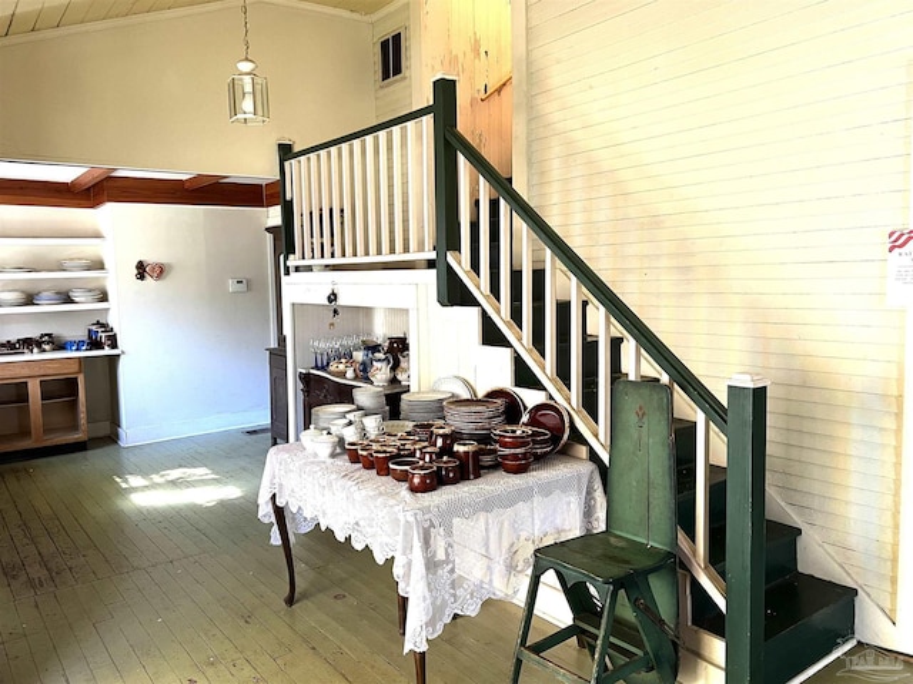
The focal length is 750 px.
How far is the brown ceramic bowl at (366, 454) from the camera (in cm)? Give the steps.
Opposite edges: (365, 442), (367, 469)
Actual size ≈ 11.3 cm
Size in the image = √((367 − 365)² + (469 − 442)²) = 27 px
Depth = focal length × actual size / size in the image = 750 × 11.3 / 27 = 313.9 cm
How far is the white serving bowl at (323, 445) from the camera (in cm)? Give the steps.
Opposite edges: (312, 446), (338, 447)
Actual size ≈ 11.8 cm
Size in the image = √((338 − 312)² + (447 − 446)²) = 26 px
Depth = focal length × actual size / size in the image = 750 × 11.8 / 26 = 340.4 cm
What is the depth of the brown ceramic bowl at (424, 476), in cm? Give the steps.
Opposite edges: (422, 462), (422, 493)
Actual size ≈ 11.5 cm
Size in the image = 493 − 462 = 31 px
Depth = focal length × actual size / size in the image = 750 × 11.5 / 31 = 278.2 cm
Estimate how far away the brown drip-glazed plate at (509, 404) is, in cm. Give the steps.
Opposite edges: (490, 389), (520, 423)
Actual size ≈ 21.2 cm
Size in the image = √((520 − 490)² + (423 − 389)²) = 45 px
Depth = focal length × actual size / size in the image = 750 × 21.2 / 45 = 353.3 cm
